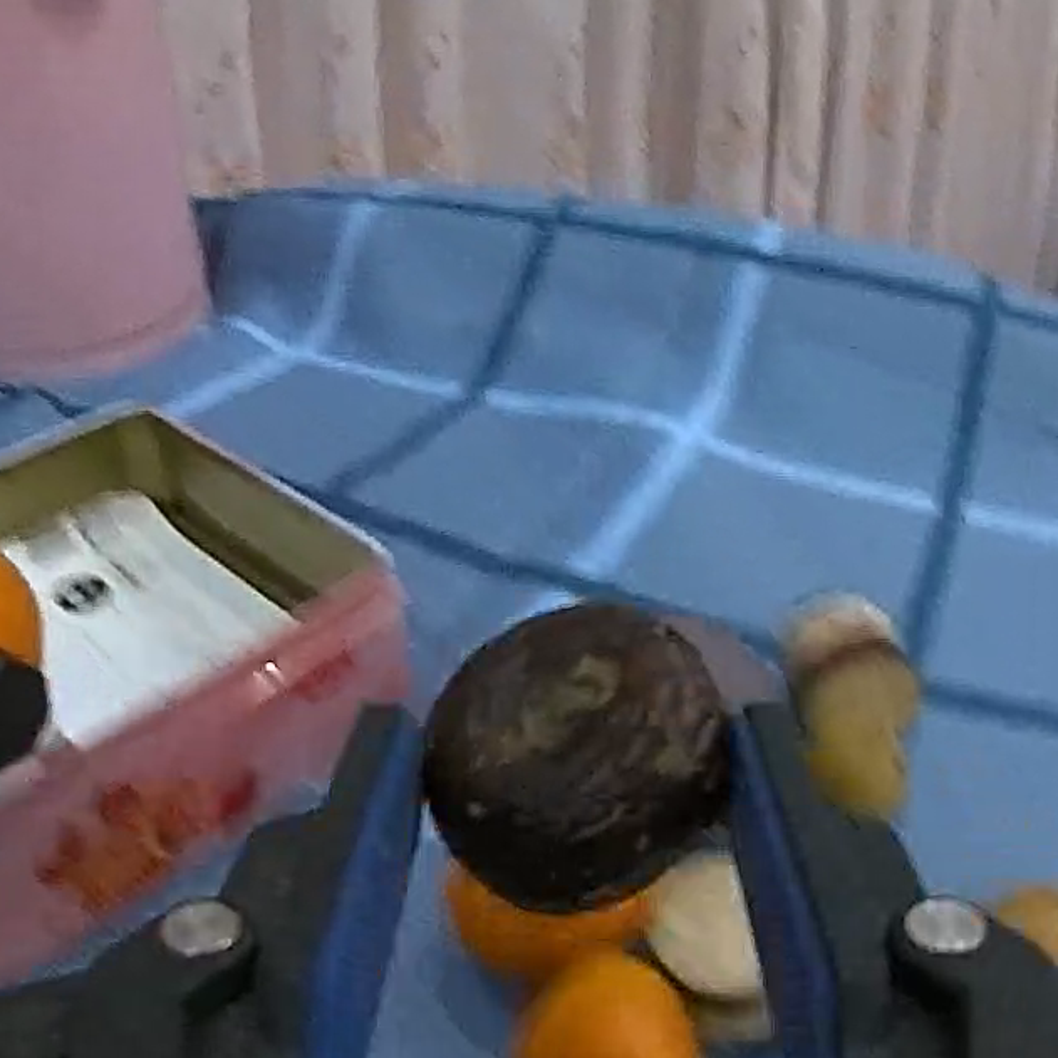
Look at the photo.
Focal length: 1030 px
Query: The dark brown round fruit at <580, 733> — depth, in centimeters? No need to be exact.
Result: 11 centimeters or so.
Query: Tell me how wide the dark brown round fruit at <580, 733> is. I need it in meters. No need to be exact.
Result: About 0.04 meters across.
